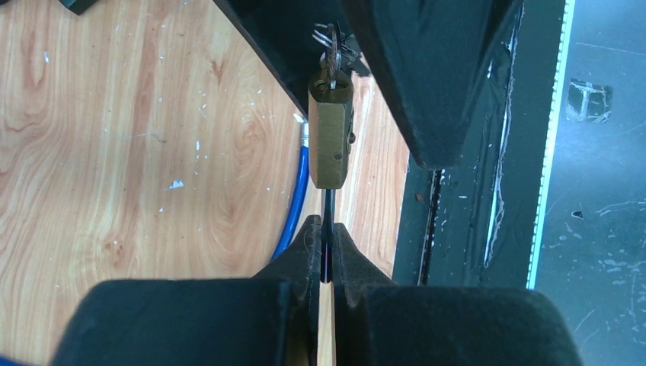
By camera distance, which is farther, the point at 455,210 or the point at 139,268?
the point at 455,210

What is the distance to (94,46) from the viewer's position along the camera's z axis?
299 millimetres

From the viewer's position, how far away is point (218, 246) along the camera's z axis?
1.051 ft

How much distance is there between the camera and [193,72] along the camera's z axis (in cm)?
31.2

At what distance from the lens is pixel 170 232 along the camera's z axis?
12.35 inches

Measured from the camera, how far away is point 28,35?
29.2cm

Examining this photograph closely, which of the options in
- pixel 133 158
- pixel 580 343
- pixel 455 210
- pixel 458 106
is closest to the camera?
pixel 458 106

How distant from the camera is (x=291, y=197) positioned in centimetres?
32.9

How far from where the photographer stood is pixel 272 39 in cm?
9.7

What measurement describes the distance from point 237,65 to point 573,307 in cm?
45.5

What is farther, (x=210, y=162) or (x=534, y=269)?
(x=534, y=269)

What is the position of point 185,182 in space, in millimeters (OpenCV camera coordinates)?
(-137, -4, 314)

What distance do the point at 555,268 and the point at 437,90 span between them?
1.314 feet

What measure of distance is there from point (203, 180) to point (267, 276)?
0.258m

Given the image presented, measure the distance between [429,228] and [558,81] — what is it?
8.72 inches

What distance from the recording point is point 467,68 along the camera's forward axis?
0.229 ft

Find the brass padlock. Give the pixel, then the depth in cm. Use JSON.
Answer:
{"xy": [330, 141], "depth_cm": 8.5}

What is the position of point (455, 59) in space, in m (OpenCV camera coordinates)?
(0.026, -0.026, 0.067)
